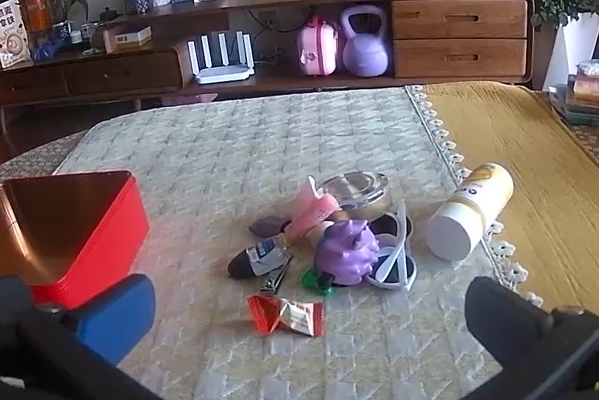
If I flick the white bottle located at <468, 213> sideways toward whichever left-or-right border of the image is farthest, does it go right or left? left
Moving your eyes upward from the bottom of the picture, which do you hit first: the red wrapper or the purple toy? the red wrapper
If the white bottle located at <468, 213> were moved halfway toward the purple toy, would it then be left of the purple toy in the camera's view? no
